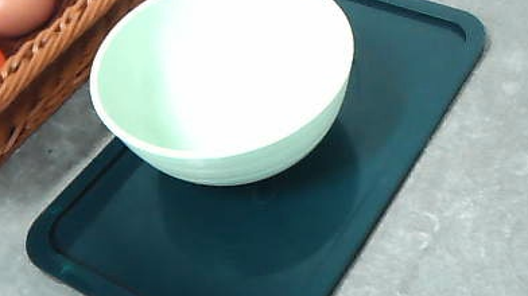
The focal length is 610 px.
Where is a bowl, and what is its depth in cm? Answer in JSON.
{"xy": [221, 77], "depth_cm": 36.1}
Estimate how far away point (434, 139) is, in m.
0.34
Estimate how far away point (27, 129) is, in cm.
36.9
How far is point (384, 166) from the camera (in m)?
0.33
